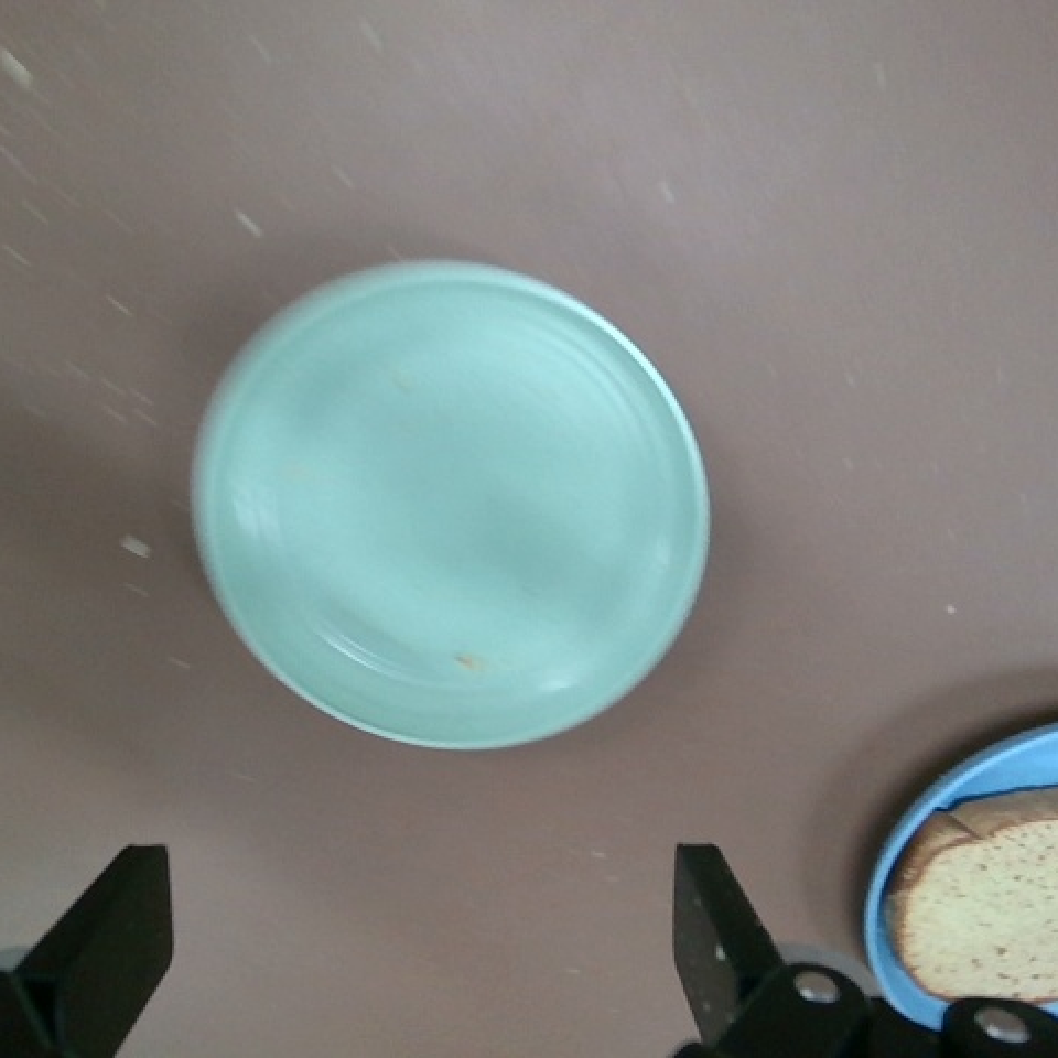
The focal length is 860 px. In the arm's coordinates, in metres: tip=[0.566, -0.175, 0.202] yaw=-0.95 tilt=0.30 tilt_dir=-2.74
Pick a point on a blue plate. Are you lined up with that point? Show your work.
Blue plate: pixel (450, 483)
Spot straight below the gripper: (485, 508)
Offset right in the picture: about -0.014 m
Offset up in the picture: about 0.011 m
Picture right, in the arm's axes = (cos(yaw), sin(yaw)) = (cos(-0.95), sin(-0.95)) = (0.582, -0.813)
Picture up, in the arm's axes = (-sin(yaw), cos(yaw)) = (0.813, 0.582)
Move = offset right * picture right + offset up * picture up = -0.014 * (0.582, -0.813) + 0.011 * (0.813, 0.582) = (0.001, 0.018) m
New position = tip + move = (0.566, -0.175) + (0.001, 0.018) = (0.567, -0.157) m
Length of the move = sqrt(0.001^2 + 0.018^2) = 0.018 m
Lined up (within 0.02 m)? 0.018 < 0.02, so yes
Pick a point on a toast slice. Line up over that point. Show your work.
Toast slice: pixel (1032, 893)
Spot straight below the gripper: (485, 508)
Offset right in the picture: about 0.242 m
Offset up in the picture: about -0.169 m
Picture right, in the arm's axes = (cos(yaw), sin(yaw)) = (cos(-0.95), sin(-0.95)) = (0.582, -0.813)
Picture up, in the arm's axes = (-sin(yaw), cos(yaw)) = (0.813, 0.582)
Move = offset right * picture right + offset up * picture up = 0.242 * (0.582, -0.813) + (-0.169) * (0.813, 0.582) = (0.003, -0.295) m
New position = tip + move = (0.566, -0.175) + (0.003, -0.295) = (0.569, -0.470) m
Length of the move = sqrt(0.003^2 + (-0.295)^2) = 0.295 m
Lined up before moving (within 0.02 m)? 0.295 >= 0.02, so no
